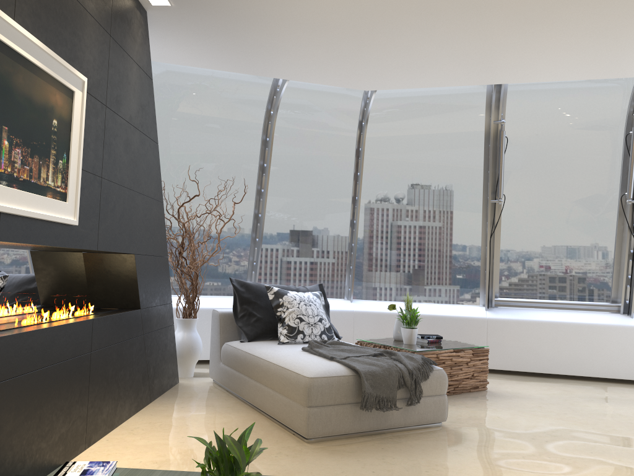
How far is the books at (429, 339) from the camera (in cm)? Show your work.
Endpoints: (416, 338), (442, 340)
Physical size ≈ 25.5 cm
Apparent size = √((442 − 416)² + (340 − 338)²) = 26 px
Focal length ≈ 550 px
Distance = focal length × physical size / apparent size = 550 × 25.5 / 26 = 539.4 cm
